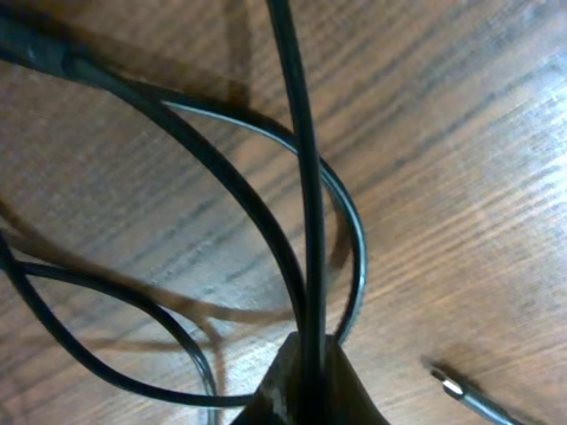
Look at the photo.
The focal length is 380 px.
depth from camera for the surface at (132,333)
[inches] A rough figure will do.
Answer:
5 inches
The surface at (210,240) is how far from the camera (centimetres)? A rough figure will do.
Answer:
10 centimetres
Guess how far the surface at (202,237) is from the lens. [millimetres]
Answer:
104 millimetres
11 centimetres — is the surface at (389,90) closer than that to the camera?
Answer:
yes
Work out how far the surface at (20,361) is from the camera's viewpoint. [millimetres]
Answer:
146 millimetres
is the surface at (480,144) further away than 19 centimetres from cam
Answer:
no
